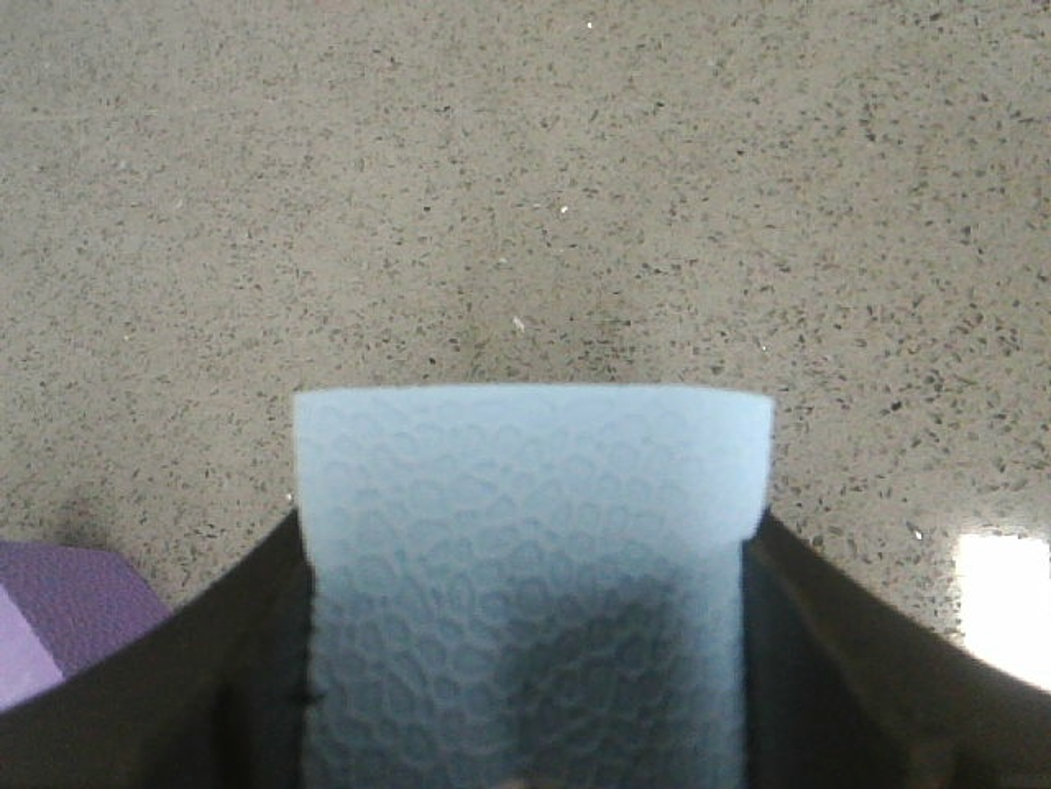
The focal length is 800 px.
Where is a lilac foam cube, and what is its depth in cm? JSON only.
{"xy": [74, 604], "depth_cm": 23.5}
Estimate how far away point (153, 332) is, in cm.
30.8
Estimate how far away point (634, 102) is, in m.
0.28
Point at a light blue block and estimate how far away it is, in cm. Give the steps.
Position in the image: (523, 549)
Endpoints: (317, 587), (739, 587)
Size in pixels = 739 - 317 = 422 px
Actual size ≈ 5.0 cm
Distance from the camera = focal length * actual size / size in pixels = 800 * 5.0 / 422 = 9.5 cm
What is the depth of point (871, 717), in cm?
6.8
